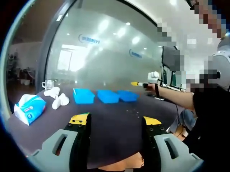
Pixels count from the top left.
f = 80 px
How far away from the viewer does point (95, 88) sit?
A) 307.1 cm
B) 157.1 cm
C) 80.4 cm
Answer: C
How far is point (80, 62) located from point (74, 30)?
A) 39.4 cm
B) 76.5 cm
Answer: A
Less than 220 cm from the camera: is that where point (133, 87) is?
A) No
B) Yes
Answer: B
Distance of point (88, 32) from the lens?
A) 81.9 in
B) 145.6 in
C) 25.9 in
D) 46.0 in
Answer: C
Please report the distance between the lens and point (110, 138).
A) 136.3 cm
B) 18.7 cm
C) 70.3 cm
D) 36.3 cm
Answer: B
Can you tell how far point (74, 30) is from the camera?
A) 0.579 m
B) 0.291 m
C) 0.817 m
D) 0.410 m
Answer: A
